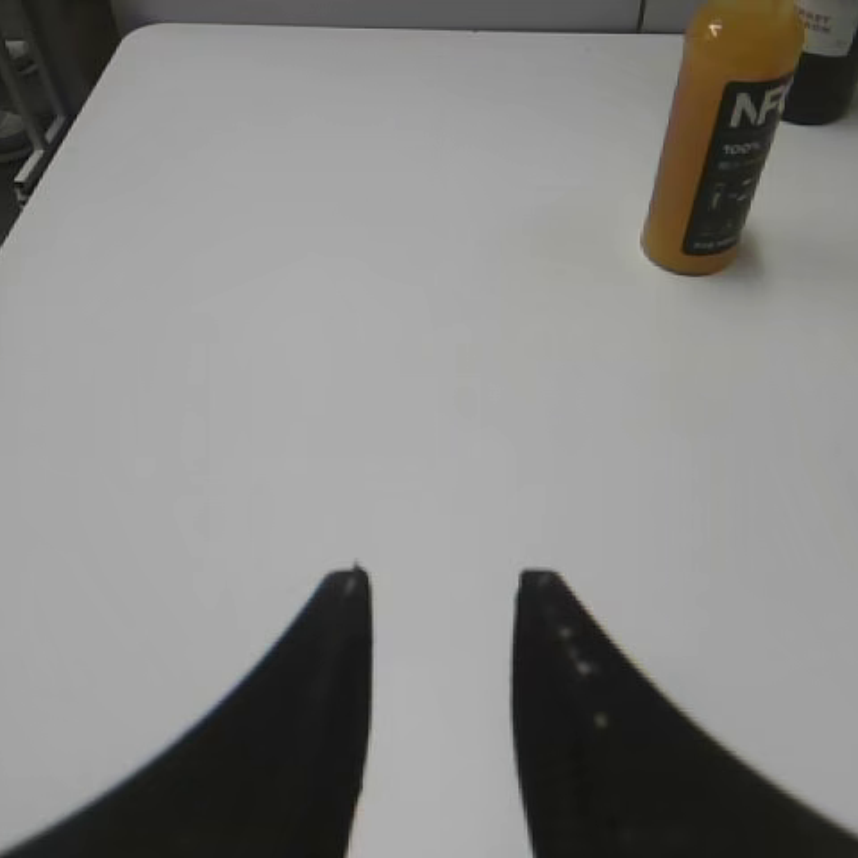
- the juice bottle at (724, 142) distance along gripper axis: 14.1 inches.
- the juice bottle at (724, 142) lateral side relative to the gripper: Right.
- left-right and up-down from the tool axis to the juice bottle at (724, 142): Right by 5.7 inches; up by 1.6 inches.
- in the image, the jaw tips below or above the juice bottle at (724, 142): Below.
